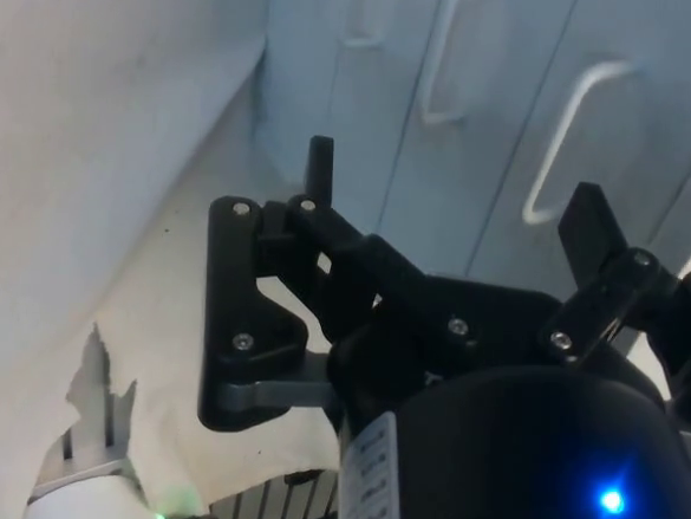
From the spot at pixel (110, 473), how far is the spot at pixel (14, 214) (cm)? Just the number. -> 33.0
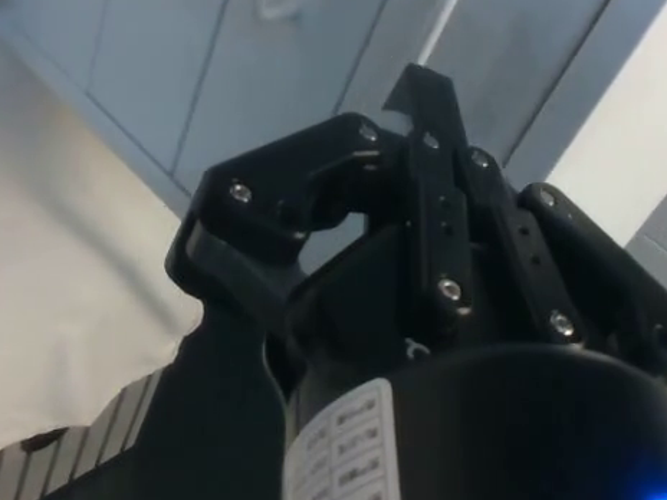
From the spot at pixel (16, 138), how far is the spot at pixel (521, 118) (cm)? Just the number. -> 41.3
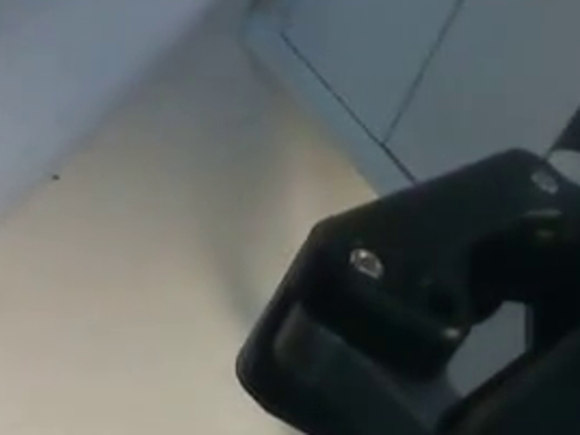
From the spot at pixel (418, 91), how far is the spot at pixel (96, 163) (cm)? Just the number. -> 16.0
